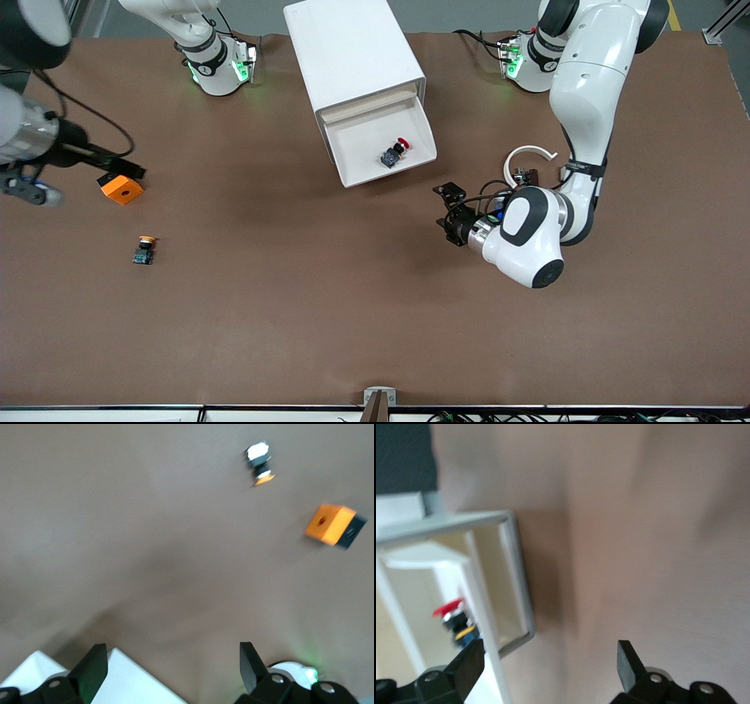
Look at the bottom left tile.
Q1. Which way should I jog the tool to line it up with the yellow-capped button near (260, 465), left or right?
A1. Right.

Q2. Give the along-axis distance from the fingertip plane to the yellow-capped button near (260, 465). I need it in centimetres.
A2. 32.8 cm.

